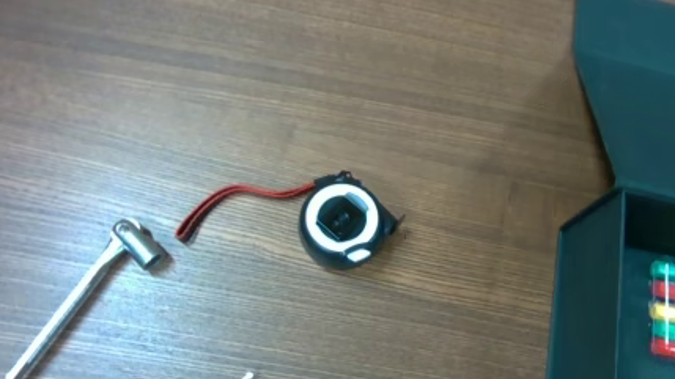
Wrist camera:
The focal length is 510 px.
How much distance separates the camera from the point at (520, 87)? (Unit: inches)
approx. 15.8 inches

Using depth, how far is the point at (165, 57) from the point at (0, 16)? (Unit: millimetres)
approx. 123 millimetres

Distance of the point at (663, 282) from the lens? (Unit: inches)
approx. 12.9 inches

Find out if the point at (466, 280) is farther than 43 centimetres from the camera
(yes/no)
no

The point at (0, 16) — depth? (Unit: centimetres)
approx. 41.6 centimetres

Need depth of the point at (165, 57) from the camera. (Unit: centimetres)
approx. 40.5 centimetres

